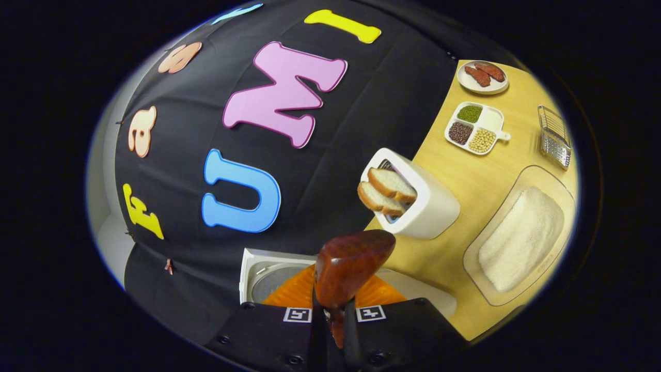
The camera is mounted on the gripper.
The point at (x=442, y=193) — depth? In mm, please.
256 millimeters
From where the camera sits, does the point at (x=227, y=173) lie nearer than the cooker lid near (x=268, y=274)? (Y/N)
N
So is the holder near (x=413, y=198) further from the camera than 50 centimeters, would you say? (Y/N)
N
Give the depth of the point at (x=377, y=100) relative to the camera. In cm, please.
45.4 centimeters
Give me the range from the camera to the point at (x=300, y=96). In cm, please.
41.3 centimeters
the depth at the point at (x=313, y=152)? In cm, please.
50.4 centimeters
